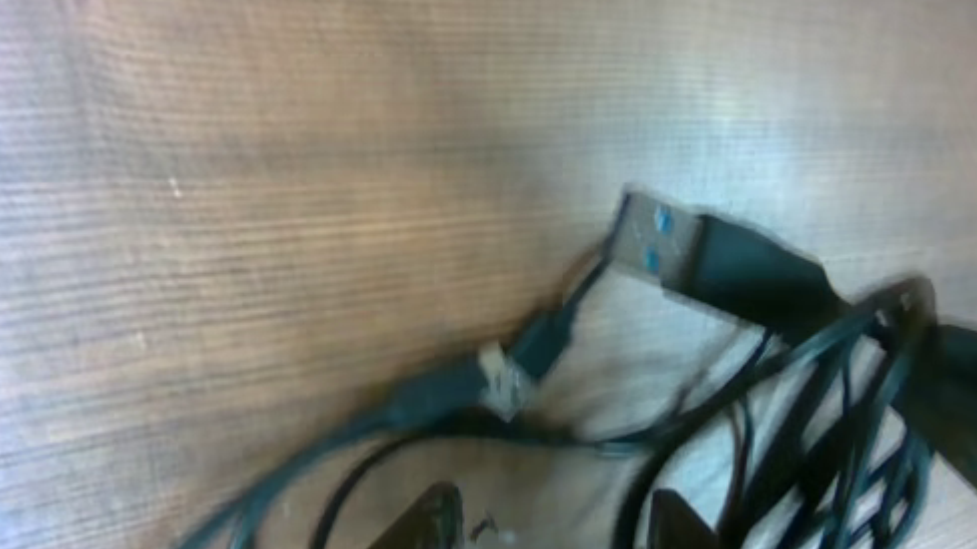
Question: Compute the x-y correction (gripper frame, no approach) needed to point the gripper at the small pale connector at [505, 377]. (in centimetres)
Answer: The sideways and vertical offset from the gripper's axis to the small pale connector at [505, 377] is 1.5 centimeters left and 2.8 centimeters down.

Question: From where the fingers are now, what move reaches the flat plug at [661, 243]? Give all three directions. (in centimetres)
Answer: The displacement from the fingertips to the flat plug at [661, 243] in the end-effector frame is 1.6 centimeters right, 3.4 centimeters up and 2.2 centimeters forward.

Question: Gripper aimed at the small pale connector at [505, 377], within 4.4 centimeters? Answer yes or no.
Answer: Yes.

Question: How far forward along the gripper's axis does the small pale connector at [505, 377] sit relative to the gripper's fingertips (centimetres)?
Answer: Only counting the approach direction, the small pale connector at [505, 377] is forward of the fingertip plane by 7.8 centimeters.

